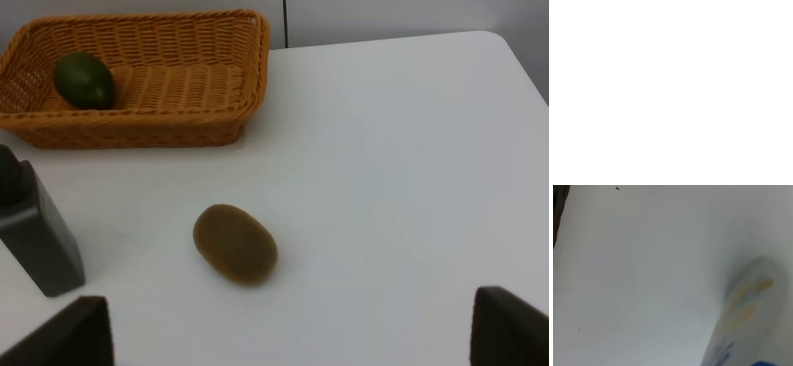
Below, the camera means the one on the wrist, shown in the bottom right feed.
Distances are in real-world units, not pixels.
Please determine how far apart pixel 595,272 and pixel 687,205 are.
Answer: Roughly 74 mm
i need the depth for pixel 706,295
Answer: Roughly 302 mm
How far from the camera would you say pixel 698,272 is?
Answer: Roughly 298 mm
What is the distance between the camera and pixel 595,272?
Answer: Roughly 316 mm
